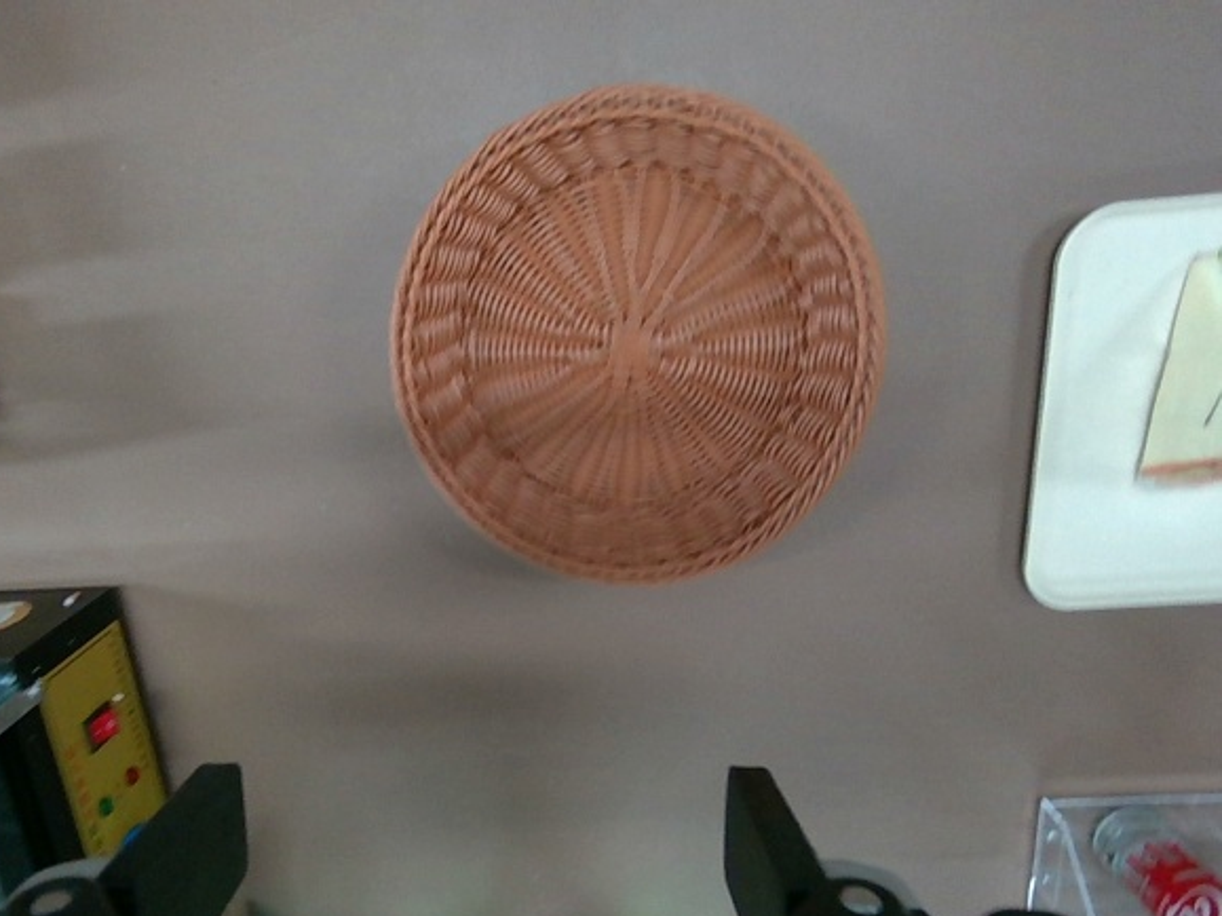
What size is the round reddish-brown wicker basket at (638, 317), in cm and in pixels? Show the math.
Actual span ≈ 29.0 cm
Edge pixels: (638, 87), (638, 581)
Span in the image = 581 − 87 = 494 px
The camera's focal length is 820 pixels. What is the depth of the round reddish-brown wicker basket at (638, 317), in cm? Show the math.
Distance from the camera = focal length × actual span ÷ span in the image = 820 × 29.0 ÷ 494 = 48.1 cm
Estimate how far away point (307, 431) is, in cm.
57.3
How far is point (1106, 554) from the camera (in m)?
0.563
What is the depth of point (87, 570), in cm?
61.9
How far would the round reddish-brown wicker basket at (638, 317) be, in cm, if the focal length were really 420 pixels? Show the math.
Distance from the camera = focal length × actual span ÷ span in the image = 420 × 29.0 ÷ 494 = 24.7 cm
